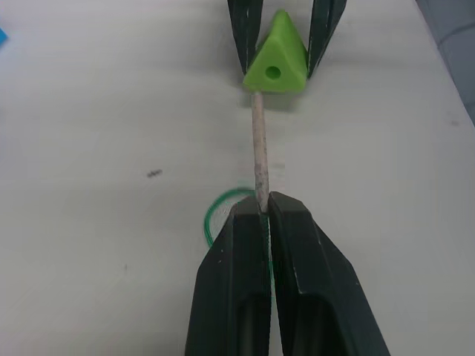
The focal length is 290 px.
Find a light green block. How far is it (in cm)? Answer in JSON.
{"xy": [277, 70], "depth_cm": 14.7}
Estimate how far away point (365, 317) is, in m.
0.056
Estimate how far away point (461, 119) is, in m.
0.150
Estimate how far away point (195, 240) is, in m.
0.126
